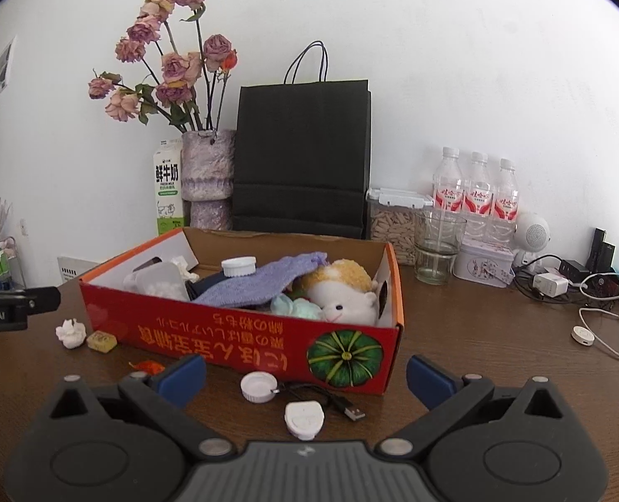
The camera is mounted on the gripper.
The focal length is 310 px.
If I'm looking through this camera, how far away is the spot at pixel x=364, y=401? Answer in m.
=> 0.231 metres
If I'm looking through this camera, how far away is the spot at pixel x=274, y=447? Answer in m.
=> 0.052 metres
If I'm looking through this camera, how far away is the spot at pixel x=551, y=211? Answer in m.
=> 0.524 metres
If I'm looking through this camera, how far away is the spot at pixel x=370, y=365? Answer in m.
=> 0.225 metres
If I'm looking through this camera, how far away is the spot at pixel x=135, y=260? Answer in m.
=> 0.364 metres
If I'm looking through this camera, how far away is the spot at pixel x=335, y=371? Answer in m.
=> 0.233 metres
